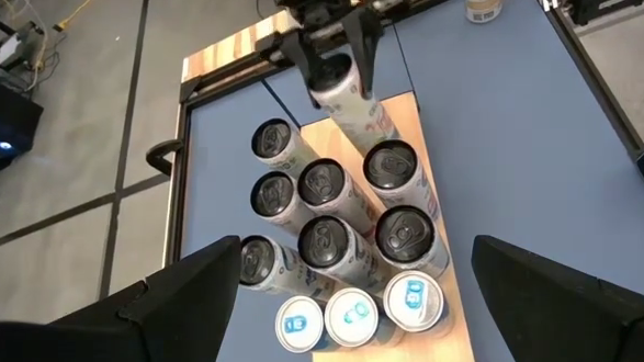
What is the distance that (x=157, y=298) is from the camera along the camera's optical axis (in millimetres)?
66

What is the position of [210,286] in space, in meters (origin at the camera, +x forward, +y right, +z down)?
(0.083, -0.026, 0.025)

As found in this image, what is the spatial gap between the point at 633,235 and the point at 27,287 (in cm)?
278.8

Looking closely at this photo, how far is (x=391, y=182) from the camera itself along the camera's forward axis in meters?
0.343

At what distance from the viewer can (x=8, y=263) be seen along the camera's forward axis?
2295 mm

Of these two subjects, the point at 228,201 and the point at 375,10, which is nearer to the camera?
the point at 375,10

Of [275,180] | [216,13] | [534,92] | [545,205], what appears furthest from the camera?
[216,13]

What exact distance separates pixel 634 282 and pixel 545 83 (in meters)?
0.294

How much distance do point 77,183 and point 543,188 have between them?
269.2 cm

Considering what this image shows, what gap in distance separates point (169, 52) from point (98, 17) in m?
1.402

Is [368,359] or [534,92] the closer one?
[368,359]

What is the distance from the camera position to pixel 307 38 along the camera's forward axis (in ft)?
1.295

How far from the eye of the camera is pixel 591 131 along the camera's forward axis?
47.4cm

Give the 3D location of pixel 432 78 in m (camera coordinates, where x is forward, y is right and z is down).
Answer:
(0.612, 0.191, -0.177)

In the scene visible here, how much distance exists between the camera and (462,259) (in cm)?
47.3

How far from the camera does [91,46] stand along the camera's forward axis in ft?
10.283

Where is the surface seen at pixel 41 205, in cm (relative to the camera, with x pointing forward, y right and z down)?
(241.7, -192.5, 17.0)

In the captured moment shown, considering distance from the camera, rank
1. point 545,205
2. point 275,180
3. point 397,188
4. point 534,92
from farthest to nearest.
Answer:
point 534,92
point 545,205
point 275,180
point 397,188

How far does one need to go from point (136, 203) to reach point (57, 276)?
0.646 m

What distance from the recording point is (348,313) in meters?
0.321

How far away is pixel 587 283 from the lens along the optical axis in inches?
2.81

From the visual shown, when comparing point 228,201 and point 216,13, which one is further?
point 216,13

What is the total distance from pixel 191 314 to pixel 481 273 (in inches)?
3.08
